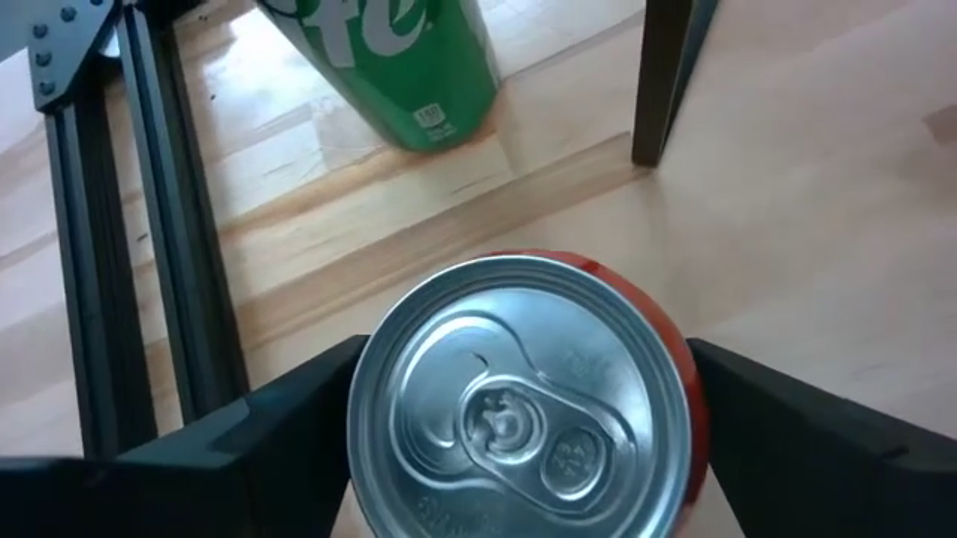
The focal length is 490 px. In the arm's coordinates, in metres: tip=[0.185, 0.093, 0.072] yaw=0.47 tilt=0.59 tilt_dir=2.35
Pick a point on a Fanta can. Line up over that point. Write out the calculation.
Fanta can: pixel (522, 411)
Where the gripper would land: (527, 357)
Offset right in the image ≈ 0.002 m
Offset up in the image ≈ -0.009 m
Image right, in the arm's axes = (cos(yaw), sin(yaw)) = (cos(0.47), sin(0.47)) = (0.892, 0.453)
Image up, in the arm's axes = (-sin(yaw), cos(yaw)) = (-0.453, 0.892)
Move = offset right × image right + offset up × image up = 0.002 × (0.892, 0.453) + (-0.009) × (-0.453, 0.892) = (0.006, -0.007) m
Goal = tip + move = (0.185, 0.093) + (0.006, -0.007) = (0.191, 0.086) m
Distance to move = √(0.006² + (-0.007)²) = 0.009 m
Lined up already (within 0.02 m)? 0.009 < 0.02, so yes
